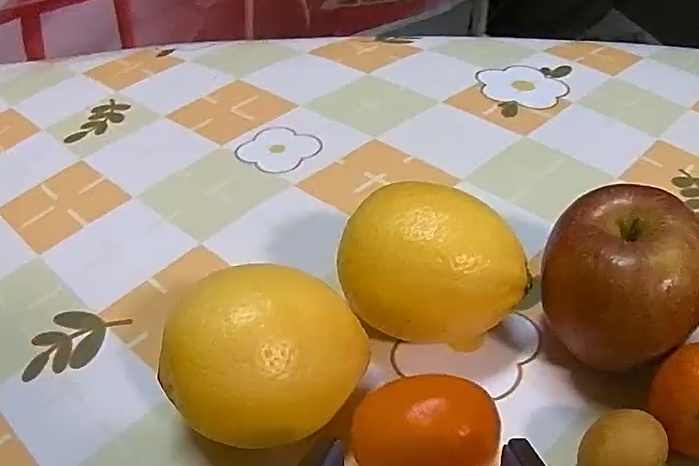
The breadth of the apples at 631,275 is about 2.3 inches.
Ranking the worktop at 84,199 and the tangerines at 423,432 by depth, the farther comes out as the worktop.
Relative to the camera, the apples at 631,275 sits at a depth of 7.6 inches.
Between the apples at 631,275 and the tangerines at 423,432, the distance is 3.4 inches.
